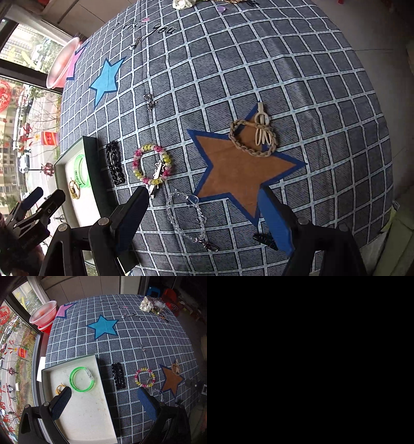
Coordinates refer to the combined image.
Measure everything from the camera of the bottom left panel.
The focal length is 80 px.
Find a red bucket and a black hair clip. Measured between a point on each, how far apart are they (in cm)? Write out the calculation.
Red bucket: at (47, 328), depth ≈ 71.0 cm
Black hair clip: at (118, 377), depth ≈ 23.6 cm
Gap across the image ≈ 86.0 cm
Depth gap = 71.0 - 23.6 = 47.4 cm
Distance = √(gap across the image² + depth gap²) = √(86.0² + 47.4²) = 98.2 cm
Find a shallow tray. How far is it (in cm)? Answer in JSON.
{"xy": [84, 411], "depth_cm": 21.4}
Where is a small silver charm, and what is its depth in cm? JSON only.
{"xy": [142, 347], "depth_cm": 25.8}
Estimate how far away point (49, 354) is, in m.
0.28
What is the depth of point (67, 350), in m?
0.28
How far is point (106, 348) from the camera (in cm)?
26.8
